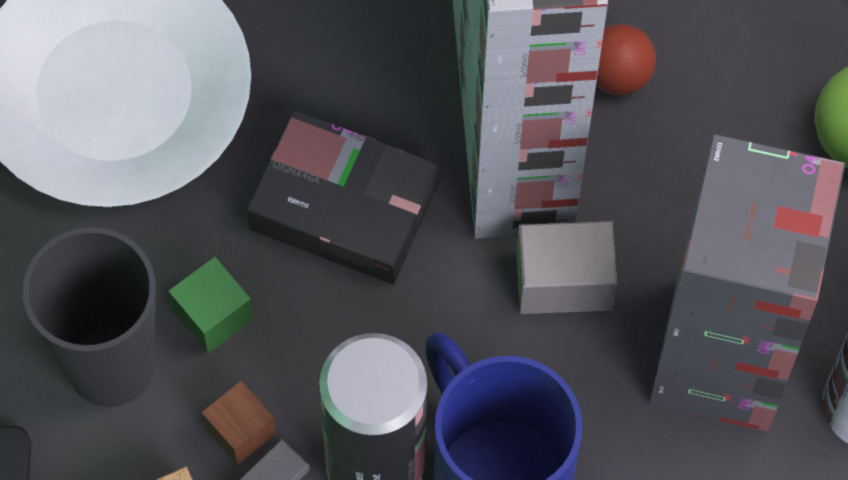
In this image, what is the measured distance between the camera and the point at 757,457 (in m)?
1.515

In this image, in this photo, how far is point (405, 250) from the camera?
1.545m

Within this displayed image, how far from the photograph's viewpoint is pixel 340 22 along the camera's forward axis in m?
1.613

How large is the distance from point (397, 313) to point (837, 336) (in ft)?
0.790

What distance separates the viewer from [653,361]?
153.5 cm

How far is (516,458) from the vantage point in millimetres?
1509

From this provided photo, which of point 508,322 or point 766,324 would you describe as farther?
point 508,322

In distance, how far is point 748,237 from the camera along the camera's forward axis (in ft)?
4.432

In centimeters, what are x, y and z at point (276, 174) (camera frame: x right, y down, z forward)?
(-8.1, -3.6, 154.5)

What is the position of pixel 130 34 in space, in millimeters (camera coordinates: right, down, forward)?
(-167, -117, 1604)

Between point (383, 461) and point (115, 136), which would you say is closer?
point (383, 461)

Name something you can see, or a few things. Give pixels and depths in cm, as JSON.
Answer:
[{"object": "box", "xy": [343, 196], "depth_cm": 154.0}, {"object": "cup", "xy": [94, 309], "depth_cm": 151.3}]

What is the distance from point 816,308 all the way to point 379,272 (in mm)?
240

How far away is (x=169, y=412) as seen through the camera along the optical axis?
152.2 centimetres

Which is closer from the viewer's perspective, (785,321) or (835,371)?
(785,321)

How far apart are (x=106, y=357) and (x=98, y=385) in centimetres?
5.3

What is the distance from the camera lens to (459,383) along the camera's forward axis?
1.428 meters

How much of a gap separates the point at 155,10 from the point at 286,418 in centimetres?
25.4
